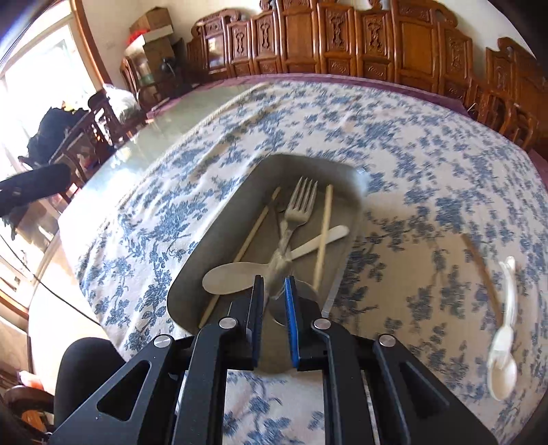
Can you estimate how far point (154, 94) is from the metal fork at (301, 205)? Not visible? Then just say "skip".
174.0 cm
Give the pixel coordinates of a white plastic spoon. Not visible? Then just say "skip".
(314, 242)
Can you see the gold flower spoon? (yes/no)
no
